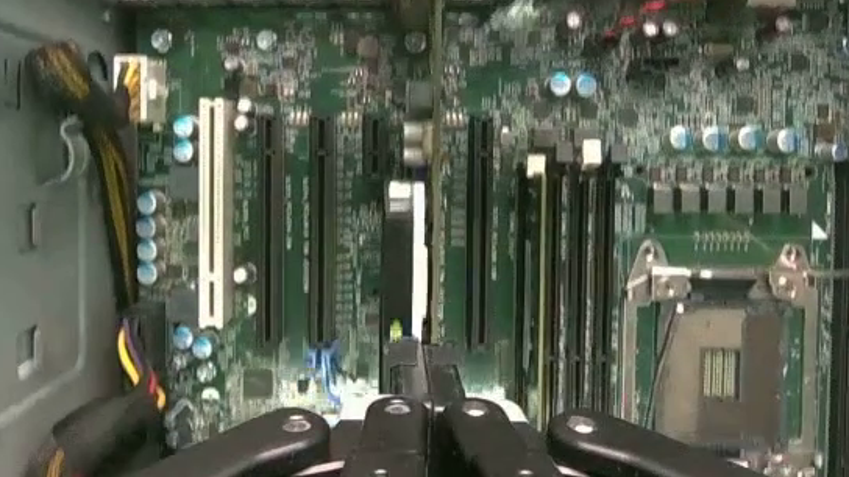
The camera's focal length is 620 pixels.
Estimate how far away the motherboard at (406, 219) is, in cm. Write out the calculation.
Real span ≈ 27.3 cm
Edge pixels: (139, 216), (836, 224)
Span in pixels = sqrt((836 - 139)^2 + (224 - 216)^2) = 697 px
Distance from the camera = focal length * real span / span in pixels = 620 * 27.3 / 697 = 24.3 cm
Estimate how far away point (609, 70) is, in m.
0.239
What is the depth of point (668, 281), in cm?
23.5
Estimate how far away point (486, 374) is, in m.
0.241
